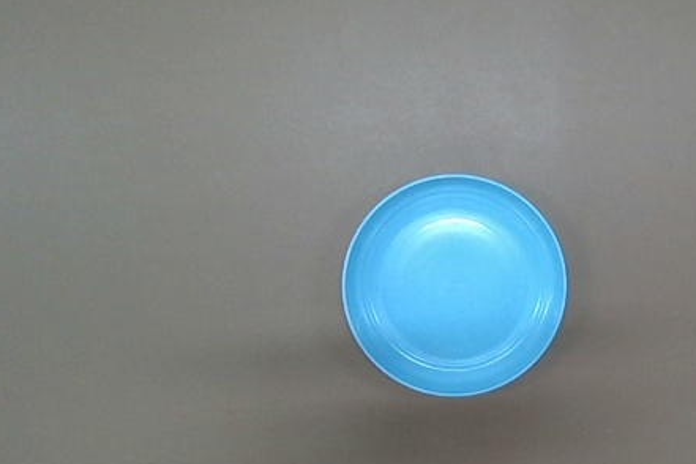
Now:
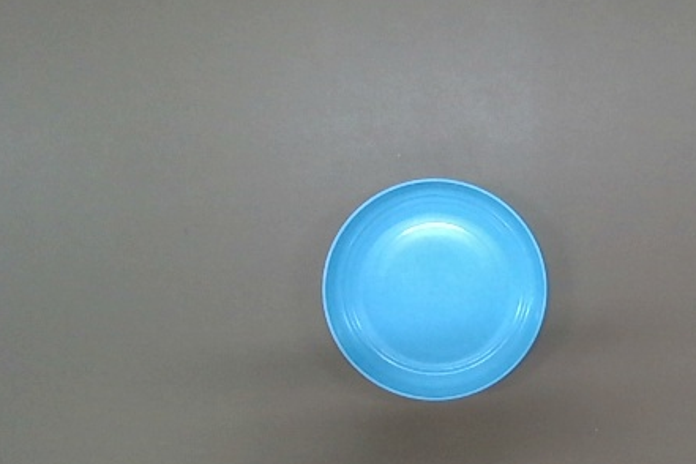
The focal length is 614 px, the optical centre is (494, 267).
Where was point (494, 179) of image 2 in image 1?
[517, 176]
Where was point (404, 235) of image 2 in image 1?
[425, 230]
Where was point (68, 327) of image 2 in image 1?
[84, 312]
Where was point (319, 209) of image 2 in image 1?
[340, 201]
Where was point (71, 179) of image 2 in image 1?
[92, 163]
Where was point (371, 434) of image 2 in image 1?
[385, 429]
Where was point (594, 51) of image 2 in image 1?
[621, 52]
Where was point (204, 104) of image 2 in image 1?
[228, 93]
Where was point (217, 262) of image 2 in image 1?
[236, 252]
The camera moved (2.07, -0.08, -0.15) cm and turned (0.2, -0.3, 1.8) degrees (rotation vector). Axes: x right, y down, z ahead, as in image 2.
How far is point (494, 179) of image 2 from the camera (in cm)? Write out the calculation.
Same point in image 1: (517, 176)
Lens distortion: small
Corrected for the turn = (517, 176) rotated by (-0.2, 0.3, -1.8) degrees = (517, 177)
Parallax in x = 517 - 494 = 23 px
Pixels from centre = 517 - 494 = 23 px
Depth = (focal length × move right - pixels from centre × move ahead) / parallax = (614 × 2.07 - 23 × (-0.15)) / 23 = (1270.98 - (-3.45)) / 23 = 1274.43 / 23 = 55.4 cm
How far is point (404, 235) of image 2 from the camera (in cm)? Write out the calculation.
Same point in image 1: (425, 230)
Lens distortion: small
Corrected for the turn = (425, 230) rotated by (-0.2, 0.3, -1.8) degrees = (427, 234)
Parallax in x = 427 - 404 = 23 px
Pixels from centre = 427 - 494 = -67 px
Depth = (focal length × move right - pixels from centre × move ahead) / parallax = (614 × 2.07 - (-67) × (-0.15)) / 23 = (1270.98 - 10.05) / 23 = 1260.93 / 23 = 54.8 cm
